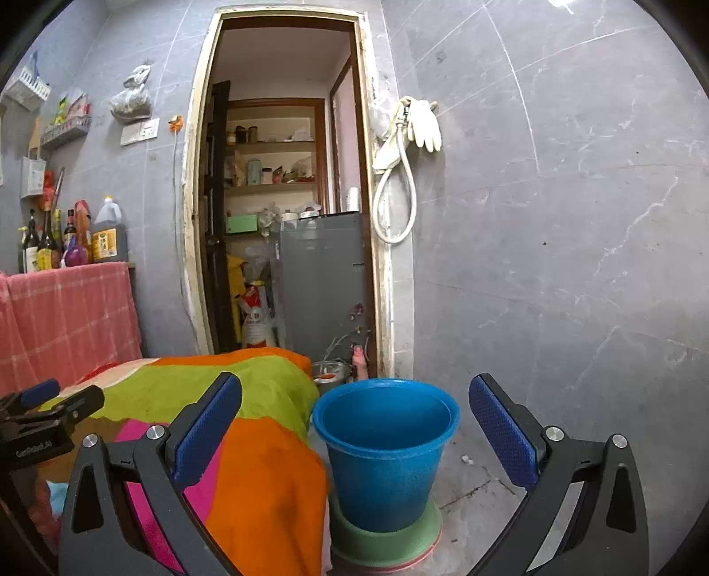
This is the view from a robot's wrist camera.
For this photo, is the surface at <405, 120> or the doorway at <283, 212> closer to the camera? surface at <405, 120>
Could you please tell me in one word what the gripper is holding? Nothing
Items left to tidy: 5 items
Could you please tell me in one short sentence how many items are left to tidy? There are 5 items left to tidy.
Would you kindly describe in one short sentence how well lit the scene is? The scene is lit well enough to see the objects clearly.
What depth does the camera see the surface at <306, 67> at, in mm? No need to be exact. 1684
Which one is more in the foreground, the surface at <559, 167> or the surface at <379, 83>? surface at <559, 167>
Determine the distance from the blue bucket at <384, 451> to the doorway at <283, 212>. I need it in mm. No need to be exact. 2047
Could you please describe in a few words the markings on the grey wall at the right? White, marble-like veins
